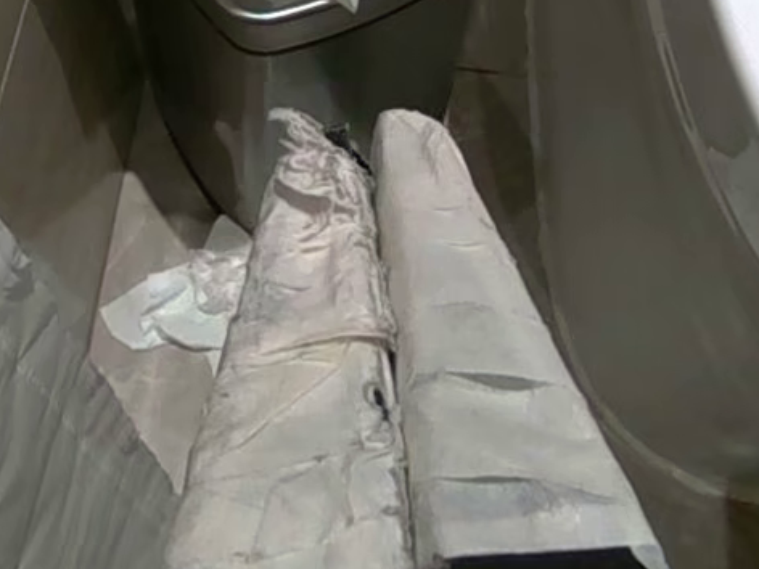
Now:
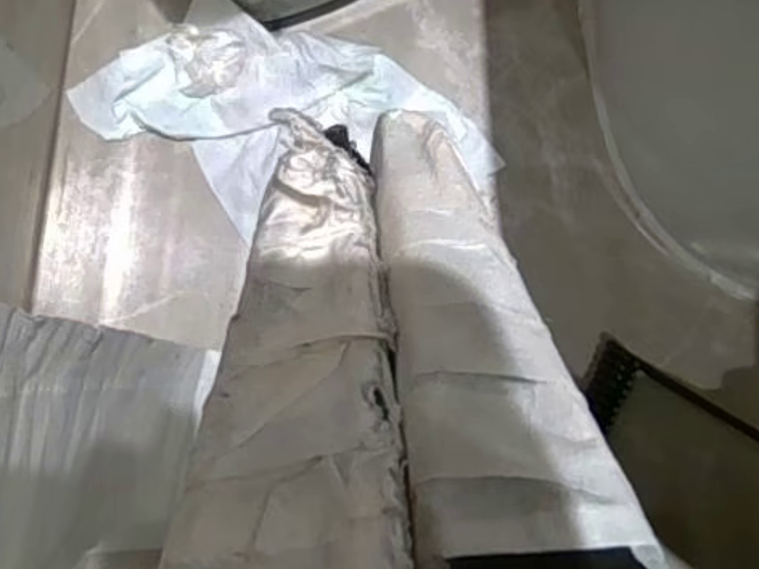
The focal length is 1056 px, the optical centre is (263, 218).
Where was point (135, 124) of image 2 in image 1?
[159, 336]
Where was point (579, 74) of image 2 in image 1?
[543, 297]
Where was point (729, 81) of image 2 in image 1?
[659, 279]
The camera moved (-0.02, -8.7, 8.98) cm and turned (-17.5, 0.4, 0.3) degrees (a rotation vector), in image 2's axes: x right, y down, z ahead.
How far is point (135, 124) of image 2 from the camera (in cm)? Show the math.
In image 1: (159, 336)
Lens distortion: small
Corrected for the turn = (159, 336) rotated by (17.5, -0.4, -0.3) degrees = (150, 11)
Shift in y = 11 - 124 = -113 px
Pixels from centre = 11 - 218 = -207 px
Depth = (focal length × move down - pixels from centre × move ahead) / shift = (1056 × (-8.7) - (-207) × 8.98) / (-113) = (-9187.2 - (-1858.86)) / (-113) = -7328.34 / (-113) = 64.9 cm
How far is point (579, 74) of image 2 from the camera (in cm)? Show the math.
In image 1: (543, 297)
Lens distortion: small
Corrected for the turn = (543, 297) rotated by (17.5, -0.4, -0.3) degrees = (541, -31)
Shift in y = -31 - 74 = -105 px
Pixels from centre = -31 - 218 = -249 px
Depth = (focal length × move down - pixels from centre × move ahead) / shift = (1056 × (-8.7) - (-249) × 8.98) / (-105) = (-9187.2 - (-2236.02)) / (-105) = -6951.18 / (-105) = 66.2 cm
